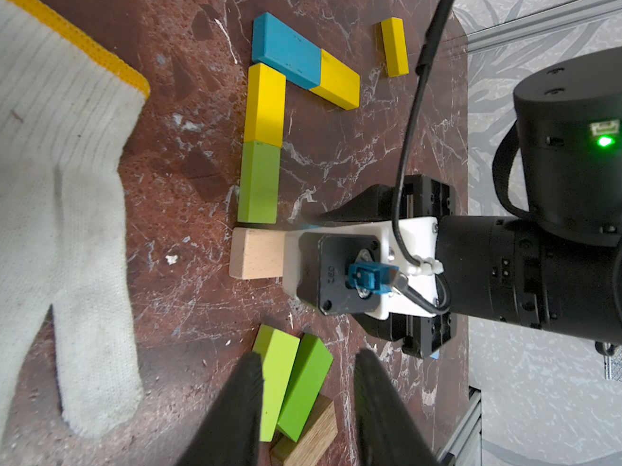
(1) Camera-to-yellow block located at x=340, y=82 range (centimetres)? Answer in a sentence.
Solution: From where the picture was taken, the yellow block located at x=340, y=82 is about 28.0 centimetres away.
(2) Looking at this photo, what's the depth of the pale wood block located at x=258, y=245 (centimetres)? Answer in a sentence.
Solution: In camera coordinates, the pale wood block located at x=258, y=245 has a depth of 20.3 centimetres.
(3) Give me the longest visible dimension of the blue block located at x=280, y=47. Measure in centimetres. Answer in a sentence.
Solution: Measured along its longest side, the blue block located at x=280, y=47 is about 6.2 centimetres.
